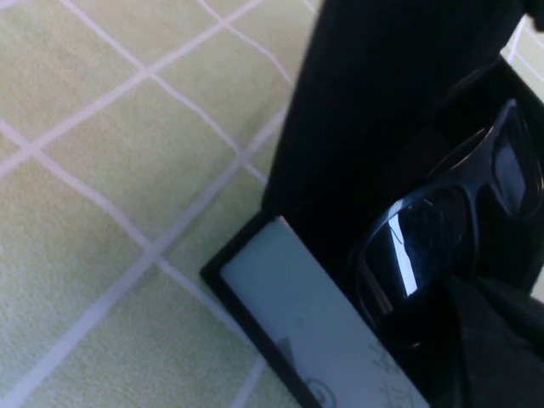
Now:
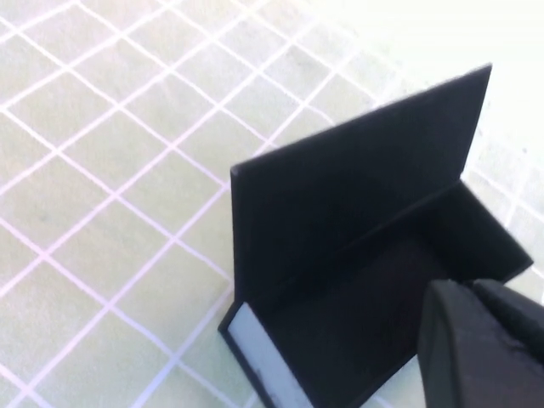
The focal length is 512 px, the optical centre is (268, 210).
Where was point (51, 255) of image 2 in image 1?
out of view
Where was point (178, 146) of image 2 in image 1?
out of view
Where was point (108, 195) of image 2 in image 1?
out of view
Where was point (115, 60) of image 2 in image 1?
out of view
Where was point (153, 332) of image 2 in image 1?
[113, 207]
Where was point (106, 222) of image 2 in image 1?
[30, 21]
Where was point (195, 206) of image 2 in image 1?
[180, 35]
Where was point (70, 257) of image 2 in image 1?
out of view
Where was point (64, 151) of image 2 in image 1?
out of view
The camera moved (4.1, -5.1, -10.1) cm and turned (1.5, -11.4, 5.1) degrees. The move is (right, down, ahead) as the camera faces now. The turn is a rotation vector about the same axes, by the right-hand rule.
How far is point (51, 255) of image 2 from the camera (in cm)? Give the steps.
Same point in image 1: out of view, so can't triangulate
Depth by eye ≈ 24.5 cm
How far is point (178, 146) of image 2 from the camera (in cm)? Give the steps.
Same point in image 1: out of view, so can't triangulate
Depth by eye ≈ 30.0 cm
